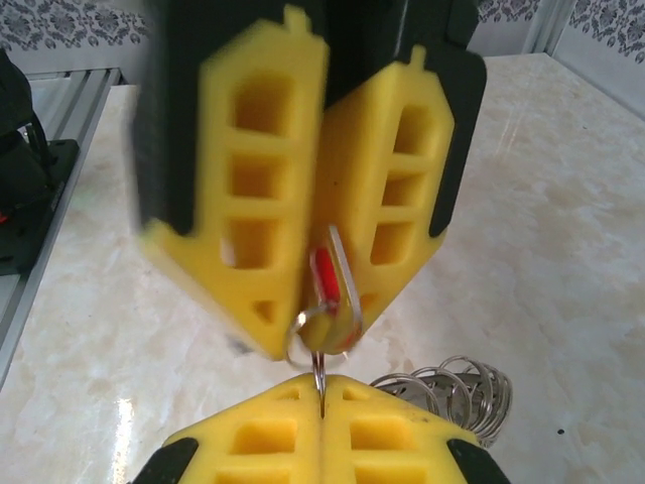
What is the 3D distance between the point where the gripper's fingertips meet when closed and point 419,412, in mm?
28

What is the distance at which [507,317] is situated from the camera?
310mm

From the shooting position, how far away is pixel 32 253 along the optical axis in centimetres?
34.4

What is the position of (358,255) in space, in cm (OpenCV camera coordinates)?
(0.7, 0.2, 8.2)

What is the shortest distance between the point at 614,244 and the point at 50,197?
54.4cm

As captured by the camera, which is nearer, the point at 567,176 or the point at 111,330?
the point at 111,330

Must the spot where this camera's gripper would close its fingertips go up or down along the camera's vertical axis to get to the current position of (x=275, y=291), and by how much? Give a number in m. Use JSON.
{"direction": "up", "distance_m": 0.027}

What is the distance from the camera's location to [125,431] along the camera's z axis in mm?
250

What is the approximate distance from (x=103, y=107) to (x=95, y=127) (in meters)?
0.053

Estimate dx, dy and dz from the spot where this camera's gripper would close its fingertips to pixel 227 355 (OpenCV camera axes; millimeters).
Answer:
(-70, 44, 193)

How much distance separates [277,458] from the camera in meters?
0.059

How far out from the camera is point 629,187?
0.423 meters

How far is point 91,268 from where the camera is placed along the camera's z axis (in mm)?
339

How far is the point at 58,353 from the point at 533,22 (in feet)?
2.747

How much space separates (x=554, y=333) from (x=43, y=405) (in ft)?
1.204

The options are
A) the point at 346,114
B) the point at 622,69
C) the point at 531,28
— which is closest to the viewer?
the point at 346,114

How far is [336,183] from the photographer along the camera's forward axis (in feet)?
0.286

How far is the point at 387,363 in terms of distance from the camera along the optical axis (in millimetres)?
284

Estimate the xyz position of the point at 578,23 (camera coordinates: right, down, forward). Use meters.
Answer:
(0.421, -0.366, 0.645)

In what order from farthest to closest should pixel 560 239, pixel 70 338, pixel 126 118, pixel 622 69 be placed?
pixel 622 69, pixel 126 118, pixel 560 239, pixel 70 338

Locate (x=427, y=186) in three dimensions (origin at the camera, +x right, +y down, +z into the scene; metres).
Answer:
(0.023, -0.013, 0.085)

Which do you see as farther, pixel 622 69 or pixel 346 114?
pixel 622 69

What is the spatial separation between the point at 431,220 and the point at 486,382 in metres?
0.224

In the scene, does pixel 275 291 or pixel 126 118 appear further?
pixel 126 118

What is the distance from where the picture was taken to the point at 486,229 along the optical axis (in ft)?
1.238

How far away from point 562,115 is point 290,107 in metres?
0.585

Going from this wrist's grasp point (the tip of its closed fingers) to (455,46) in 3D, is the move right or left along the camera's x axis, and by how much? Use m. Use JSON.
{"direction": "right", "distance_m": 0.025}
